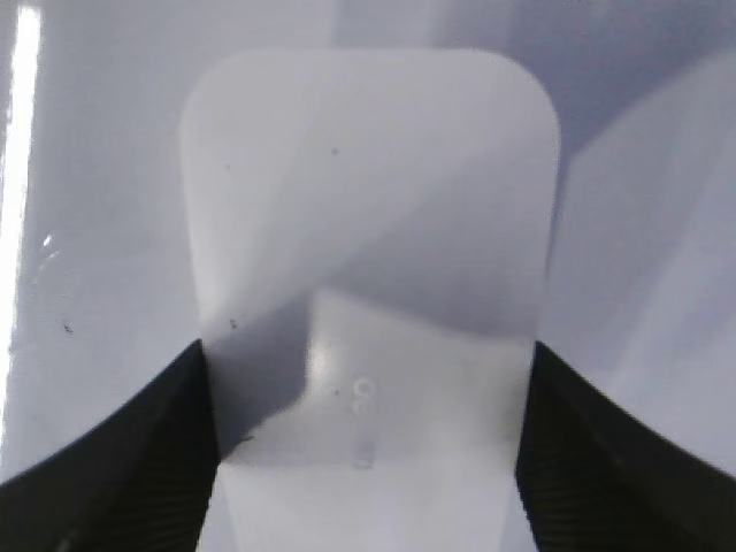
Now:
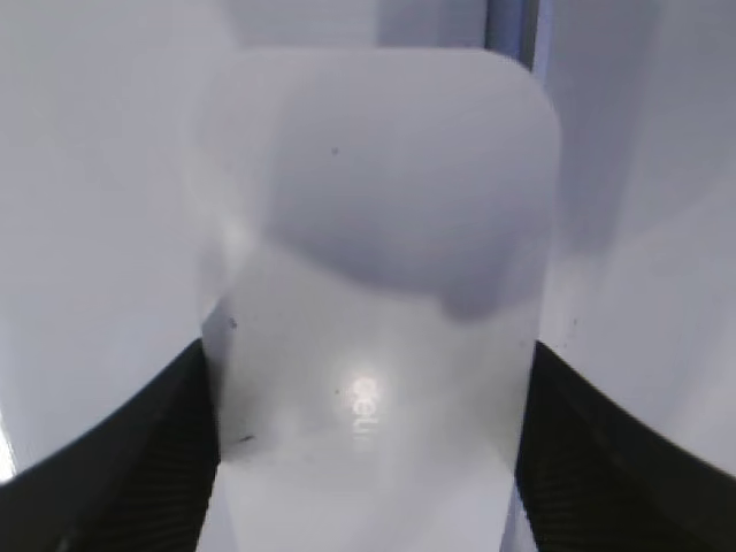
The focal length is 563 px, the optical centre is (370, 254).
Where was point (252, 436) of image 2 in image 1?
moved
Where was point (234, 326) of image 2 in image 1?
moved
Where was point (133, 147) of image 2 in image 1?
[634, 297]
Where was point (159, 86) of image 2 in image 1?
[686, 259]
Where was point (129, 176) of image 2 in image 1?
[615, 317]
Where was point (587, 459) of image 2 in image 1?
on the gripper
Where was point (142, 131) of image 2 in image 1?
[649, 287]
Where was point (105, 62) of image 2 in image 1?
[657, 228]
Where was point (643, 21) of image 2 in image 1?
out of view
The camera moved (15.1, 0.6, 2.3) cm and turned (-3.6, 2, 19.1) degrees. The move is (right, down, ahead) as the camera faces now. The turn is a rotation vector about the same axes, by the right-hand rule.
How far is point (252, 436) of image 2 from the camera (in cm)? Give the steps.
In image 1: it moved, so can't triangulate
Depth ≈ 11.2 cm
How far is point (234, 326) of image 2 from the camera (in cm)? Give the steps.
In image 1: it moved, so can't triangulate
Depth ≈ 10.5 cm
